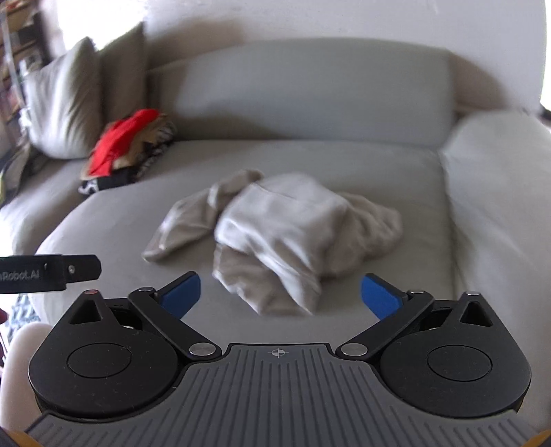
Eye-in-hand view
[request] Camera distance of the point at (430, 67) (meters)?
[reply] The point at (430, 67) sits about 0.424 m away.
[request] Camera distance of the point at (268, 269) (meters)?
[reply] The point at (268, 269) sits about 0.283 m away.
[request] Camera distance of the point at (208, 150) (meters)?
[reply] The point at (208, 150) sits about 0.596 m away.
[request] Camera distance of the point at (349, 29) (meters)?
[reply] The point at (349, 29) sits about 0.524 m away.
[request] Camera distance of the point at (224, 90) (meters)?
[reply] The point at (224, 90) sits about 0.631 m away.
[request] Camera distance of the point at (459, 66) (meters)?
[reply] The point at (459, 66) sits about 0.460 m away.
